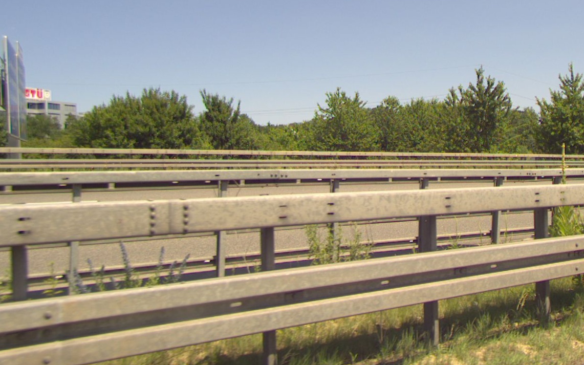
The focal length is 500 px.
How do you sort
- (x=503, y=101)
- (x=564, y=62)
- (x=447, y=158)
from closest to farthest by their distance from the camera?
(x=447, y=158) < (x=503, y=101) < (x=564, y=62)

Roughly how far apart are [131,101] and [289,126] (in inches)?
572

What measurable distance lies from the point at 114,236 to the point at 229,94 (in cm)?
4213

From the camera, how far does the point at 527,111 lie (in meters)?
38.9

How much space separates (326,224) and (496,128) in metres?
32.8

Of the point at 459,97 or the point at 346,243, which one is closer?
the point at 346,243

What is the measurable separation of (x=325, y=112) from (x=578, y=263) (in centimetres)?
4568

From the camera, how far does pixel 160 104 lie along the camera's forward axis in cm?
4116

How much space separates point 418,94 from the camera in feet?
166

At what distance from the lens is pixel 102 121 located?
40.1 m

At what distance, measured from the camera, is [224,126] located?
43.2 m

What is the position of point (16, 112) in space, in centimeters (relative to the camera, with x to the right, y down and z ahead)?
(-1592, -403, 3188)

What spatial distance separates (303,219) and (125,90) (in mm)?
42643

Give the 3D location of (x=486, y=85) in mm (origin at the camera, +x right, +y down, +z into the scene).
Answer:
(12814, -6089, 31556)

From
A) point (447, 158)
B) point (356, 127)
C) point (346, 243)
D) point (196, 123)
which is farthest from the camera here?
point (356, 127)

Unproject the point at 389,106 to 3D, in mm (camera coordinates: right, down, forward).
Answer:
(9766, -7251, 49349)

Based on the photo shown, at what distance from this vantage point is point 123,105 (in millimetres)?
41454

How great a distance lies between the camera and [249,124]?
149 feet

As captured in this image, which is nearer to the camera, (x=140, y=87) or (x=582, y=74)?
(x=582, y=74)

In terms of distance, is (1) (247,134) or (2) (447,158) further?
(1) (247,134)

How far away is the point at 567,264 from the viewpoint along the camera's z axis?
13.1ft

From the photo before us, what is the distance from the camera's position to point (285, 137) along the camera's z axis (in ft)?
155

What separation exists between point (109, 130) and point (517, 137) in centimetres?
2950
